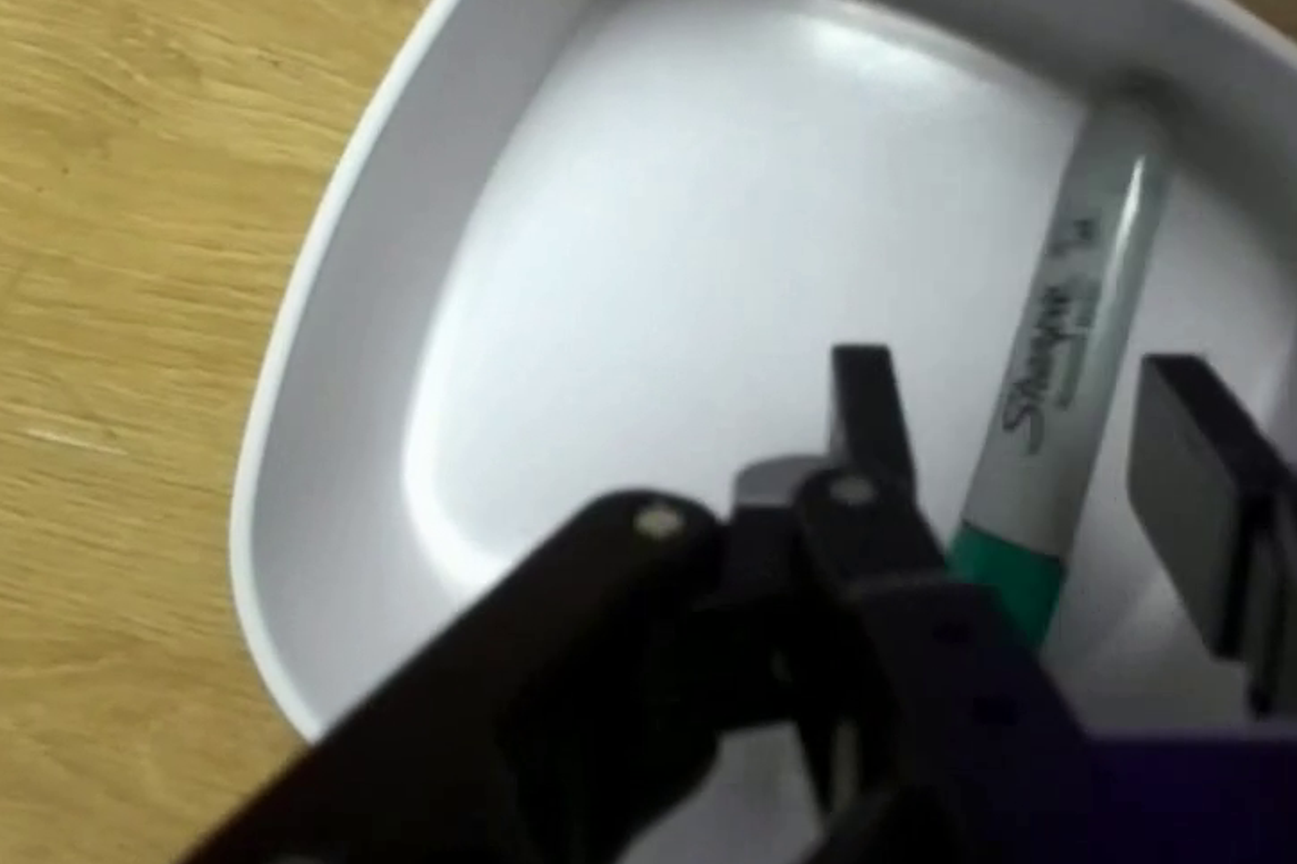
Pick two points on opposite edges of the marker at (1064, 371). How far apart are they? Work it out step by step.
True span ≈ 1.9 cm
Endpoints: (1012, 357), (1114, 385)
Span in the image = √((1114 - 1012)² + (385 - 357)²) = 106 px
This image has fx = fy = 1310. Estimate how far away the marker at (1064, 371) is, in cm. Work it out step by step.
Distance from the camera = focal length × true span / span in the image = 1310 × 1.9 / 106 = 23.5 cm
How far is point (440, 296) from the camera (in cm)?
26.2
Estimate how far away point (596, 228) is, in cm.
26.2
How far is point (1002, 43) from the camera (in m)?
0.251
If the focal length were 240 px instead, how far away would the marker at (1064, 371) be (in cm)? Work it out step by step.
Distance from the camera = focal length × true span / span in the image = 240 × 1.9 / 106 = 4.3 cm
